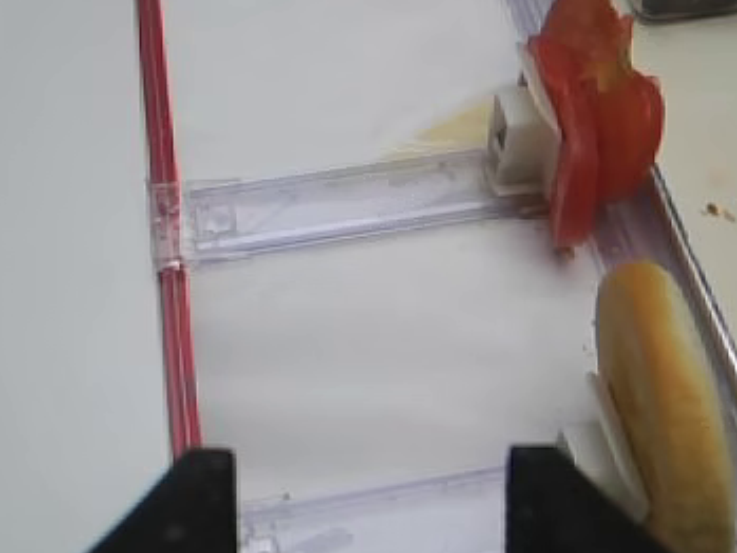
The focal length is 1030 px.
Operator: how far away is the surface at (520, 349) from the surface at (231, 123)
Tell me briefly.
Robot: Looks like 154 mm.
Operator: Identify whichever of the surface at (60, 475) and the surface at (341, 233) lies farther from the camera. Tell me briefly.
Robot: The surface at (341, 233) is further.
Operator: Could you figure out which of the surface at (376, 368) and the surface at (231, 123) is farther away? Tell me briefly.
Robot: Looks like the surface at (231, 123).
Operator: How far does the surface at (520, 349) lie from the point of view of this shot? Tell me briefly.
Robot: Around 366 mm.
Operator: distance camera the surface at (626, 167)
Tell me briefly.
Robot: It's roughly 357 mm from the lens.
